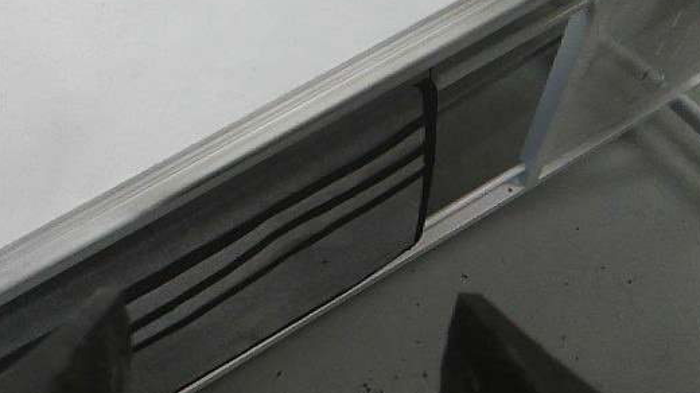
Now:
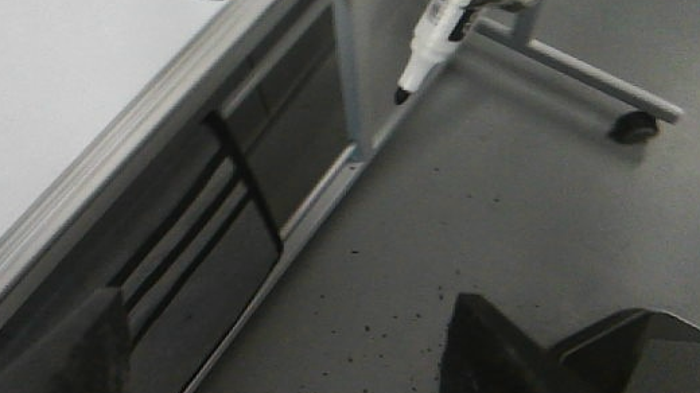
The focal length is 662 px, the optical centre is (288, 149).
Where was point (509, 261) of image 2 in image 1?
[621, 345]
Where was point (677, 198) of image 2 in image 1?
out of view
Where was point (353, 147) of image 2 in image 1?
[521, 169]
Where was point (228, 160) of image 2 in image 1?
[422, 130]
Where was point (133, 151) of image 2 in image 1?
[379, 80]
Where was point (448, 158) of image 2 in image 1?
[593, 221]
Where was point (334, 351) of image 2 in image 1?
[412, 360]
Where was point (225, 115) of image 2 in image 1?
[439, 86]
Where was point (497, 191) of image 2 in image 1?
[633, 272]
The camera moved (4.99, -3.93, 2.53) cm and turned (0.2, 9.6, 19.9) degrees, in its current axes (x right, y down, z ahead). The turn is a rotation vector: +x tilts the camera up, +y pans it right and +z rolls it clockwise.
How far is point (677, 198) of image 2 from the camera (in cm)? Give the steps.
Same point in image 1: out of view, so can't triangulate
Estimated depth ≈ 109.1 cm
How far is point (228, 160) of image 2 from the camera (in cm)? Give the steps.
Same point in image 1: (422, 130)
Lens distortion: small
Without the rotation = (422, 130) rotated by (-0.2, -9.6, -19.9) degrees = (298, 108)
Disparity in x = 298 − 228 = 70 px
Pixels from centre = 298 − 288 = 10 px
Depth = (focal length × move right − pixels from centre × move ahead) / disparity = (662 × 4.99 − 10 × 2.53) / 70 = (3303.38 − 25.3) / 70 = 3278.08 / 70 = 46.8 cm
